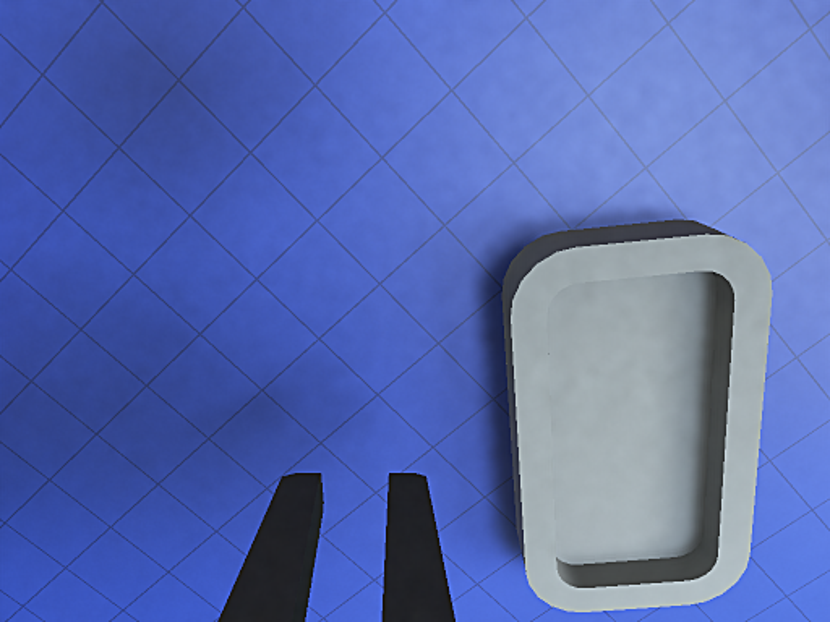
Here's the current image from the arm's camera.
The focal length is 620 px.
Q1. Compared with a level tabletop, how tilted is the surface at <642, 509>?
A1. 0 degrees

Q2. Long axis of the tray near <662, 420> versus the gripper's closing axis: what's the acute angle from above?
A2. 84 degrees

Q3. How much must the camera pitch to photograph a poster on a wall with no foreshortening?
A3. 71 degrees

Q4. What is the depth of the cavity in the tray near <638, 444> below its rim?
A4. 0.8 cm

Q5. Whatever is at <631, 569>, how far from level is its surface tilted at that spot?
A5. 89 degrees

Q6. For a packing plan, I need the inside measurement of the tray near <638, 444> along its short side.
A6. 3.8 cm

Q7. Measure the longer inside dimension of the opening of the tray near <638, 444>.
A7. 7.7 cm

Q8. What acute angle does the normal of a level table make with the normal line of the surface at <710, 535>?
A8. 88 degrees

